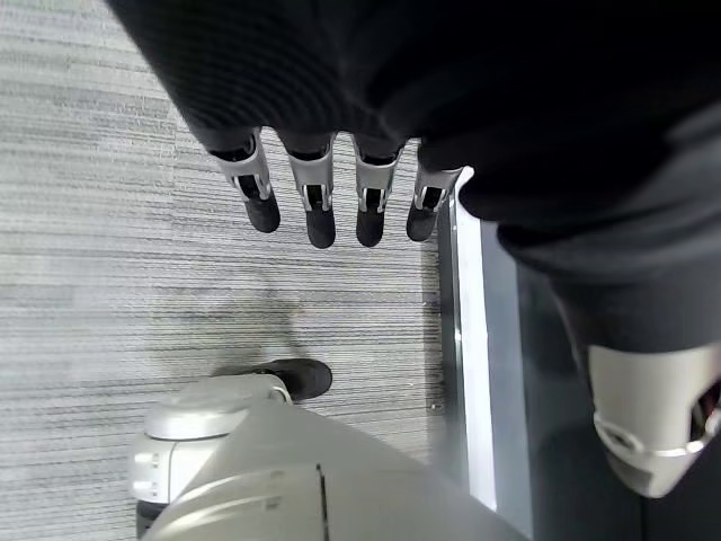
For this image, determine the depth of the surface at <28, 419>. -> Measured from the camera, the surface at <28, 419> is 45.8 cm away.
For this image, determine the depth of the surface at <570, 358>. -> Measured from the camera, the surface at <570, 358> is 48.2 cm away.
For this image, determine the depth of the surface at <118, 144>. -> Measured from the camera, the surface at <118, 144> is 50.7 cm away.
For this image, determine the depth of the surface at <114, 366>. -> Measured from the camera, the surface at <114, 366> is 48.8 cm away.
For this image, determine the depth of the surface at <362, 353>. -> Measured from the camera, the surface at <362, 353> is 56.3 cm away.
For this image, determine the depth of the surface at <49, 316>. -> Measured from the camera, the surface at <49, 316> is 47.2 cm away.
